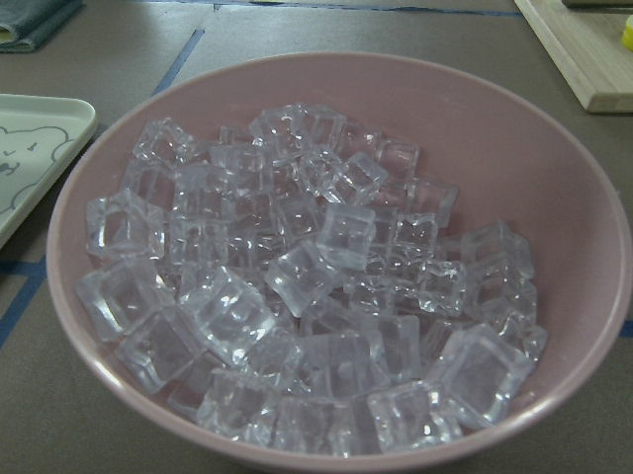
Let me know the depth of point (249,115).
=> I'd say 9.4 in.
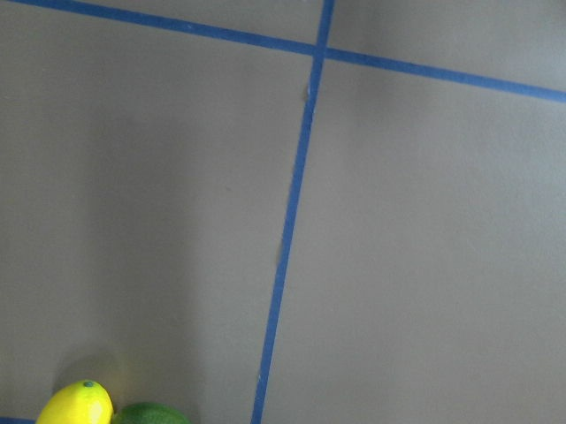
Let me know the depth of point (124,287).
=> I'd say 15.0 in.
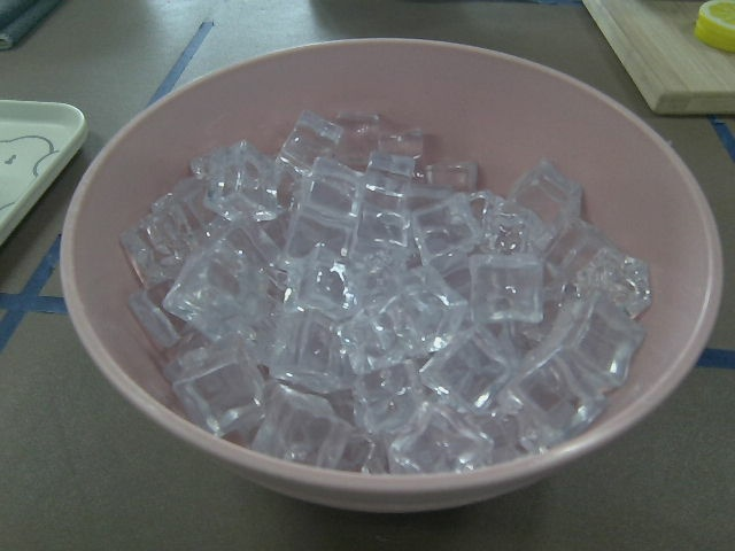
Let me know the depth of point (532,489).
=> I'd say 8.0 in.
